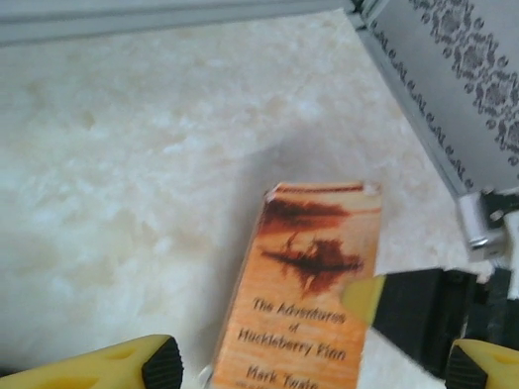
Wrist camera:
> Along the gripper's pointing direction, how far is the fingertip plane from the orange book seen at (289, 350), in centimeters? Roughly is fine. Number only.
13
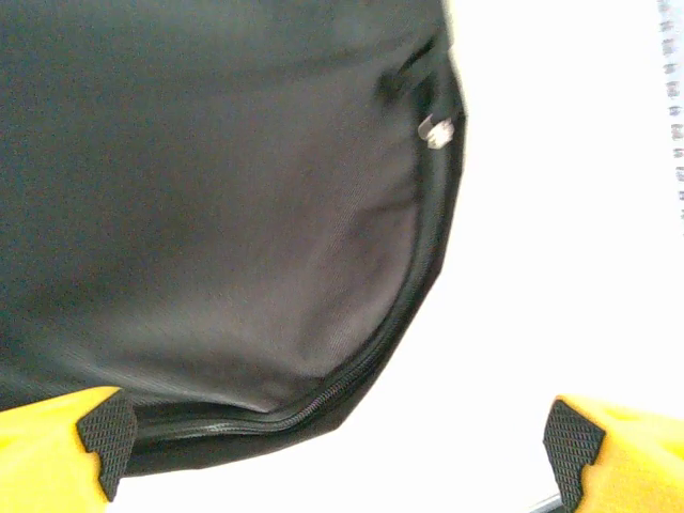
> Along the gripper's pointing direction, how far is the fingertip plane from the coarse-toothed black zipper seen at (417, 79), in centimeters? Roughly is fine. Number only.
18
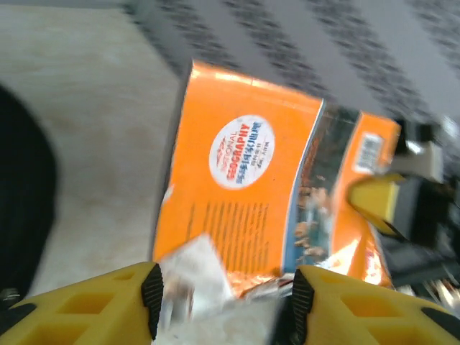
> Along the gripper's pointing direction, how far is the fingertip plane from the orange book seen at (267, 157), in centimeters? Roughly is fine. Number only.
11
